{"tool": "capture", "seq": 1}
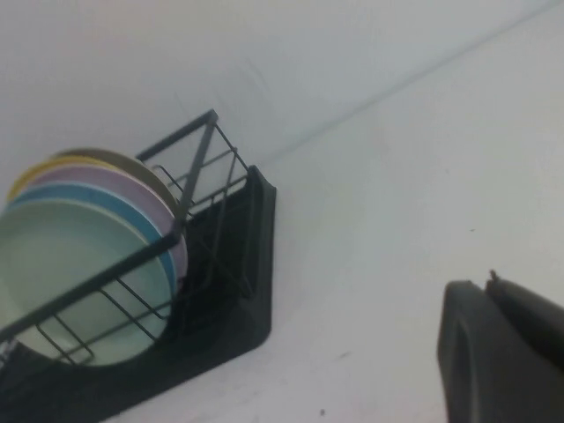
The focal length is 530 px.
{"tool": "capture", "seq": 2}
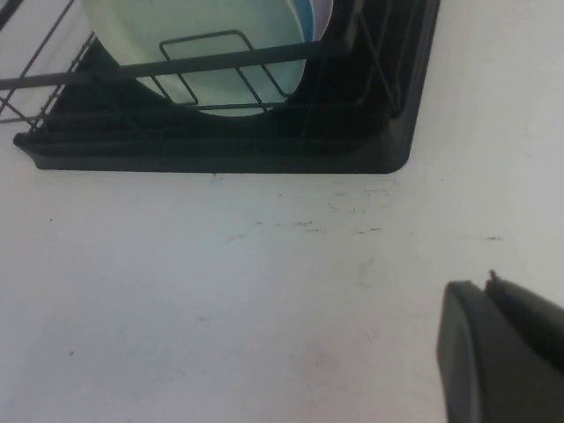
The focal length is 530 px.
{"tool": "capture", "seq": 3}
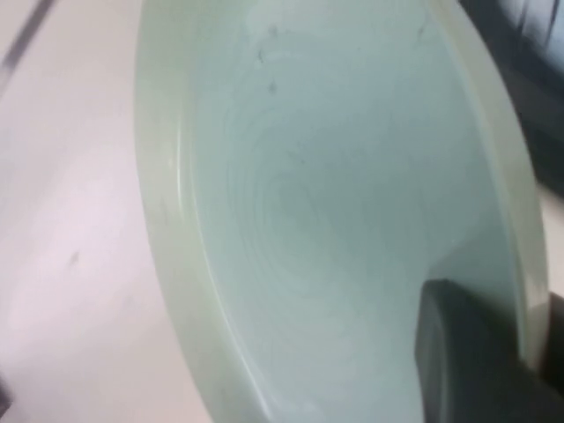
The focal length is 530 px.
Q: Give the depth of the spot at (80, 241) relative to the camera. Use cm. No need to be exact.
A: 50
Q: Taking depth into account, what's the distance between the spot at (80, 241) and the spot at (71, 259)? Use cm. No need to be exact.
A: 2
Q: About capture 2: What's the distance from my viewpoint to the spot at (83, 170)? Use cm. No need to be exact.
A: 58
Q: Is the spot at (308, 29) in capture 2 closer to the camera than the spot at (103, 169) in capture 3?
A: yes
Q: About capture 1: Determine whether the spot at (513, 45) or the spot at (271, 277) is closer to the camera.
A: spot at (271, 277)
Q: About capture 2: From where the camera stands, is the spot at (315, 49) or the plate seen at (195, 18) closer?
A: spot at (315, 49)
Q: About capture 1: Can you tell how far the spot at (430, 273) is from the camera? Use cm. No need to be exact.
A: 41
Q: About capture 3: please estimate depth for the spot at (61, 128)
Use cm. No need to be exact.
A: 51
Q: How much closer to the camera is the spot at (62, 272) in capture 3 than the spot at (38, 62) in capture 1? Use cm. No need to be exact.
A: 21
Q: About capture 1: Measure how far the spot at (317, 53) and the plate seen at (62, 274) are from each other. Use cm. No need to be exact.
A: 43
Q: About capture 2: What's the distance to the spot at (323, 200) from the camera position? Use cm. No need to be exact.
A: 43
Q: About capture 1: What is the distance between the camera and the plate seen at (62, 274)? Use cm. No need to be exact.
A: 52
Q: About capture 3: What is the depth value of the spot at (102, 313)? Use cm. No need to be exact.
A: 47
